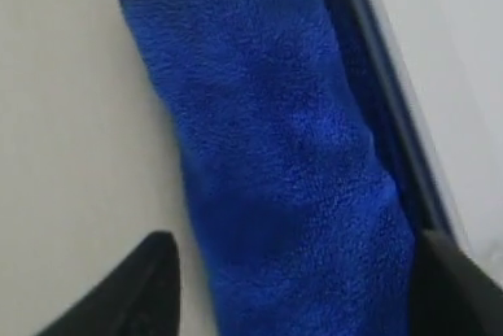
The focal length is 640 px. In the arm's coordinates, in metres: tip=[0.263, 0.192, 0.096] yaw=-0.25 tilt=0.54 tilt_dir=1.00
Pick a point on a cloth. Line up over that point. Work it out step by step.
Cloth: pixel (301, 227)
Where the gripper would land: (249, 251)
Gap right in the image ≈ 0.015 m
Gap up in the image ≈ 0.008 m
Image right, in the arm's axes = (cos(yaw), sin(yaw)) = (cos(-0.25), sin(-0.25)) = (0.969, -0.247)
Image up, in the arm's axes = (-sin(yaw), cos(yaw)) = (0.247, 0.969)
Move = gap right × image right + gap up × image up = 0.015 × (0.969, -0.247) + 0.008 × (0.247, 0.969) = (0.017, 0.004) m
Target = tip + move = (0.263, 0.192) + (0.017, 0.004) = (0.280, 0.196) m
Distance to move = √(0.017² + 0.004²) = 0.017 m
Lined up before moving (within 0.02 m)? 0.017 < 0.02, so yes
